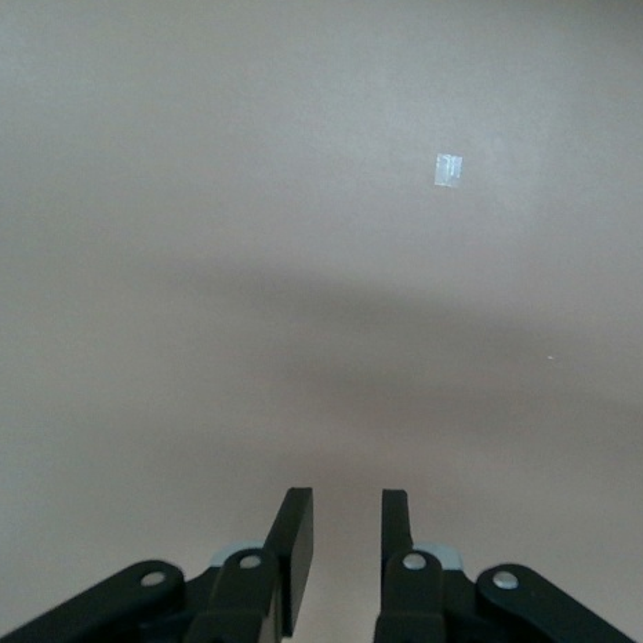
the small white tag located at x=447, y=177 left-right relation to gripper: right
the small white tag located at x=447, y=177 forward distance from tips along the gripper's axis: 38 centimeters
